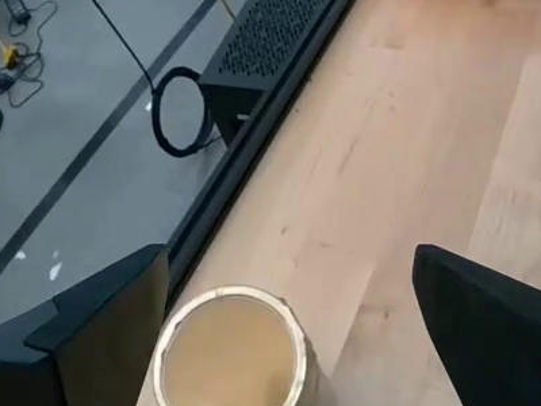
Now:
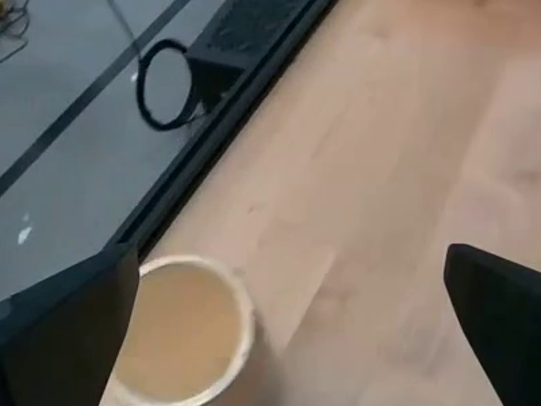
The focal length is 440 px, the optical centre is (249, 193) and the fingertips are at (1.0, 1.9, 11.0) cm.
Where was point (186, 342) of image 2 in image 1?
[240, 376]
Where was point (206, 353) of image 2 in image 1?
[260, 388]
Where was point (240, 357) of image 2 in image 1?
[295, 387]
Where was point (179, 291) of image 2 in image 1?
[228, 326]
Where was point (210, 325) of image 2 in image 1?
[263, 357]
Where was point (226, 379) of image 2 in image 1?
out of view
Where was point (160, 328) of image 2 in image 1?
[212, 364]
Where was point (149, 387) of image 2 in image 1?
out of view
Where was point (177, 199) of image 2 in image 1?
[208, 230]
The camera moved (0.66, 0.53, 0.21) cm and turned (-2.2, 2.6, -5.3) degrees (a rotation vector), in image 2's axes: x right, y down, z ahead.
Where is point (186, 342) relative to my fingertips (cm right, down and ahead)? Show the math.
Match in image 1: (240, 376)
Lens distortion: small
With the camera's turn undone = (240, 376) rotated by (2.2, -2.6, 5.3) degrees = (204, 354)
Parallax in x = 204 - 186 = 18 px
Pixels from centre = 204 - 249 = -45 px
Depth = (focal length · move right - pixels from centre · move ahead) / parallax = (440 · 0.66 - (-45) · 0.21) / 18 = (290.4 - (-9.45)) / 18 = 299.85 / 18 = 16.7 cm
Right of the camera = (x - centre x) · depth / focal length = (186 - 249) · 16.7 / 440 = -2.4 cm
Down from the camera = (y - centre y) · depth / focal length = (342 - 193) · 16.7 / 440 = 5.7 cm
From the fingertips = (right, down, depth) - fingertips = (-2.4, 5.7, 16.7) - (1.0, 1.9, 11.0) = (-3.4, 3.8, 5.7) cm
Between the fingers? no
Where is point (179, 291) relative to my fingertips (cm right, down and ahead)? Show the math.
Match in image 1: (228, 326)
Lens distortion: small
With the camera's turn undone = (228, 326) rotated by (2.2, -2.6, 5.3) degrees = (197, 305)
Parallax in x = 197 - 179 = 18 px
Pixels from centre = 197 - 249 = -52 px
Depth = (focal length · move right - pixels from centre · move ahead) / parallax = (440 · 0.66 - (-52) · 0.21) / 18 = (290.4 - (-10.92)) / 18 = 301.32 / 18 = 16.7 cm
Right of the camera = (x - centre x) · depth / focal length = (179 - 249) · 16.7 / 440 = -2.7 cm
Down from the camera = (y - centre y) · depth / focal length = (291 - 193) · 16.7 / 440 = 3.7 cm
From the fingertips = (right, down, depth) - fingertips = (-2.7, 3.7, 16.7) - (1.0, 1.9, 11.0) = (-3.7, 1.8, 5.7) cm
Between the fingers? no
